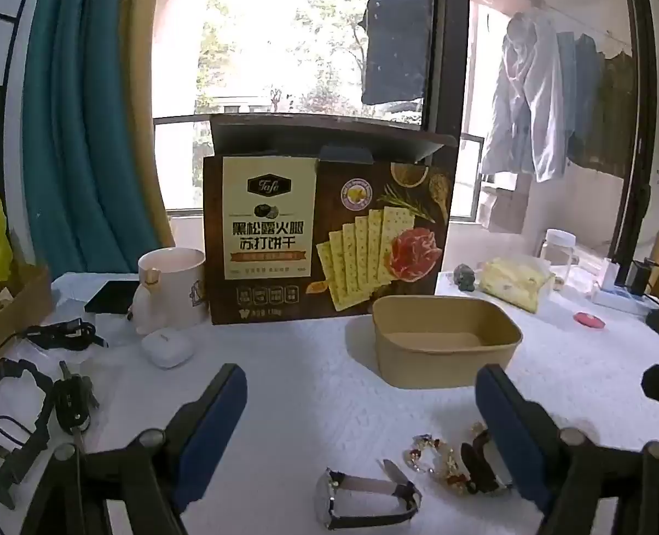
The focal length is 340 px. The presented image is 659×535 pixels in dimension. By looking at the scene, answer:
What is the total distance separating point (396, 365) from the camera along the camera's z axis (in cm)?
31.8

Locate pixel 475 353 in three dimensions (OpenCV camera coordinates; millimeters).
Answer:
(144, 85, 304)

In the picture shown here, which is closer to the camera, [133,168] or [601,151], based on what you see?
[133,168]

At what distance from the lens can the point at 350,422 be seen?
0.920ft

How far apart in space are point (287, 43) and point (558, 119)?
1150 millimetres

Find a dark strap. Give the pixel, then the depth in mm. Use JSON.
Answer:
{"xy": [364, 500], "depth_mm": 202}

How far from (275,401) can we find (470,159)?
7.827 feet

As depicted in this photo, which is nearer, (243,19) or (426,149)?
(426,149)

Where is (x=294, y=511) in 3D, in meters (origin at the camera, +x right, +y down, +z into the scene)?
(-0.029, 0.171, 0.191)

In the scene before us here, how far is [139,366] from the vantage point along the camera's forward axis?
320mm

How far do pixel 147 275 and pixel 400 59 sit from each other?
662 mm

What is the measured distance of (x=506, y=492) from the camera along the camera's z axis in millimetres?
196

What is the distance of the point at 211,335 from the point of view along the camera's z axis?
398 mm

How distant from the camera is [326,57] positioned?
0.845 m

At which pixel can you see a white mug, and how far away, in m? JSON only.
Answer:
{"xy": [172, 280], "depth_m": 0.378}

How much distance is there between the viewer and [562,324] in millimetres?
444

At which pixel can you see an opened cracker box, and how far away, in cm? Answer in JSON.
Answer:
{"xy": [328, 237], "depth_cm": 41.7}

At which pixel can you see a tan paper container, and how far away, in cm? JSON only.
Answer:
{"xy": [440, 369], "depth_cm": 31.0}

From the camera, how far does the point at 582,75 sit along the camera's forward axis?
1039 millimetres

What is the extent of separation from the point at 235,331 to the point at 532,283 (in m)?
0.464

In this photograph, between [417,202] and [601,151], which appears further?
[601,151]

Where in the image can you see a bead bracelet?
(435, 457)
